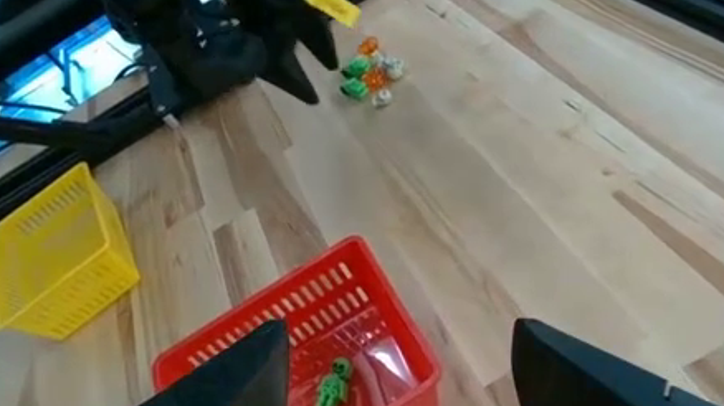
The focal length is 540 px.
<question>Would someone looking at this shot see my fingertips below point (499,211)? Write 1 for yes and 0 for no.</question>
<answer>1</answer>
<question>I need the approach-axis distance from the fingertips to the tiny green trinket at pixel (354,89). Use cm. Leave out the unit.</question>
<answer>42.3</answer>
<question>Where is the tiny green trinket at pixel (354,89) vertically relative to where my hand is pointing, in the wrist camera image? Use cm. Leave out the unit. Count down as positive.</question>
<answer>-1.9</answer>
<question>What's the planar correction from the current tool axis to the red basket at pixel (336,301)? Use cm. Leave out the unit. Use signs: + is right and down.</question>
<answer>(-2.6, 9.8)</answer>
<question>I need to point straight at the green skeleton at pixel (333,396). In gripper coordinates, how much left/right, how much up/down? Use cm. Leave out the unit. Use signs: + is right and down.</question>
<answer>(-2.6, 13.7)</answer>
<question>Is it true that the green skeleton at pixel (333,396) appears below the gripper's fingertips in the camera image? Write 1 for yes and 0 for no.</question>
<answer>1</answer>
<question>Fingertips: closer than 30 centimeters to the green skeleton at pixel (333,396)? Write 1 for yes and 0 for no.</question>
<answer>1</answer>
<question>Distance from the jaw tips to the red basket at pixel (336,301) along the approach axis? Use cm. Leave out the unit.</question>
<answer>21.6</answer>
